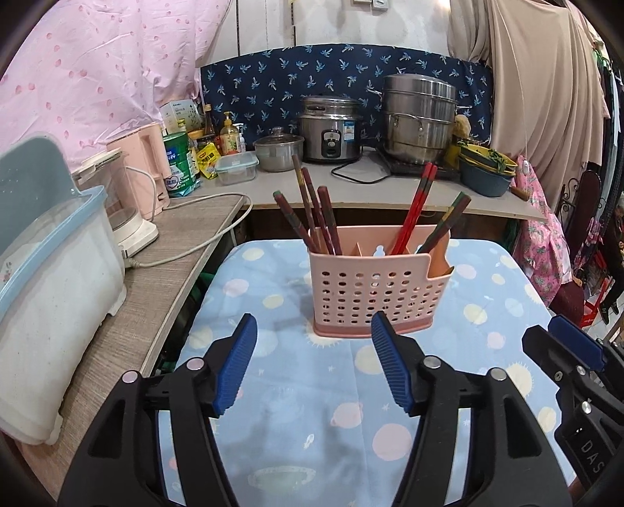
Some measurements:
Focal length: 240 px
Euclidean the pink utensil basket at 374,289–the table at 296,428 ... 194mm
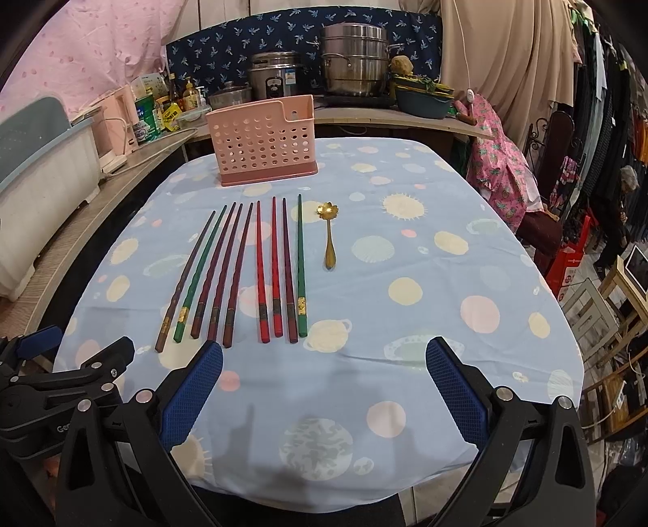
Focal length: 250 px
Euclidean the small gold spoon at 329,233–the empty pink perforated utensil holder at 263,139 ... 219mm
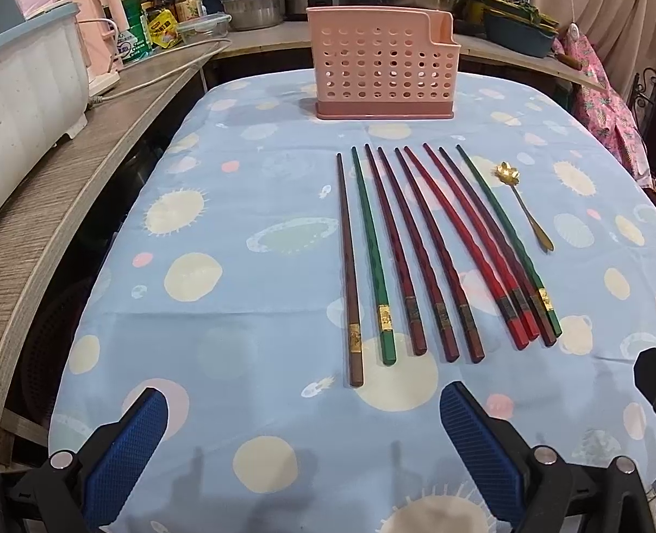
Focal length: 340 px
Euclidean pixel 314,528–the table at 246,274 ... 179mm
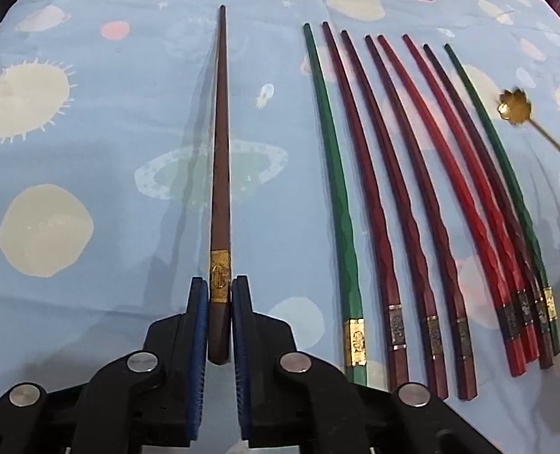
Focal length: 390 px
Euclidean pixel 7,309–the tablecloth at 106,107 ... 119mm
